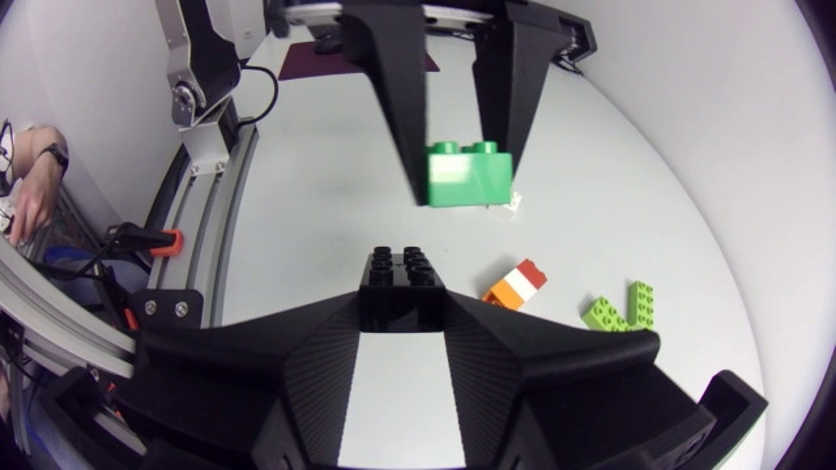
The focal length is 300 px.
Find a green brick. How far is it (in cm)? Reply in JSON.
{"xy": [468, 171], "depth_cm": 10.4}
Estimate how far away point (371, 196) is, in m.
0.349
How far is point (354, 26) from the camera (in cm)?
9.5
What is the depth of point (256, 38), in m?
2.065
